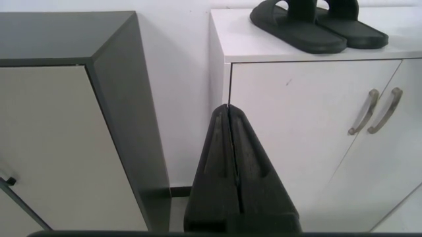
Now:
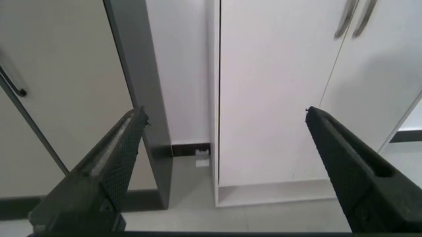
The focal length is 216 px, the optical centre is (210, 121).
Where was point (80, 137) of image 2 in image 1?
[75, 210]
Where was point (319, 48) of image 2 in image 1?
[331, 141]
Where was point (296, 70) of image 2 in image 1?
[305, 157]
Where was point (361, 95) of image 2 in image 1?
[372, 175]
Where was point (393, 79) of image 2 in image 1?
[406, 163]
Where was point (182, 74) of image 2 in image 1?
[182, 127]
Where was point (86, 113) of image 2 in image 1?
[80, 193]
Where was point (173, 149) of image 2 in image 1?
[171, 190]
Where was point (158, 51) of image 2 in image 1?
[158, 107]
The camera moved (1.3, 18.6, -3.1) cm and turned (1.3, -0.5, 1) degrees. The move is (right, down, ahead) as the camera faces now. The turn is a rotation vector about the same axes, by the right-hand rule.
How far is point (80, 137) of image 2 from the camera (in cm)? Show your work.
Match in image 1: (75, 210)
Lens distortion: small
Corrected for the turn = (75, 210) rotated by (-1.3, 0.5, -1) degrees = (78, 218)
Shift in y = 218 - 137 = 81 px
Pixels from centre = 218 - 121 = 97 px
Depth = (focal length · move down - pixels from centre · move ahead) / shift = (216 · 18.6 - 97 · (-3.1)) / 81 = (4017.6 - (-300.7)) / 81 = 4318.3 / 81 = 53.3 cm
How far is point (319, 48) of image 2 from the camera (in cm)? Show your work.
Match in image 1: (331, 141)
Lens distortion: small
Corrected for the turn = (331, 141) rotated by (-1.3, 0.5, -1) degrees = (334, 144)
Shift in y = 144 - 48 = 96 px
Pixels from centre = 144 - 121 = 23 px
Depth = (focal length · move down - pixels from centre · move ahead) / shift = (216 · 18.6 - 23 · (-3.1)) / 96 = (4017.6 - (-71.3)) / 96 = 4088.9 / 96 = 42.6 cm
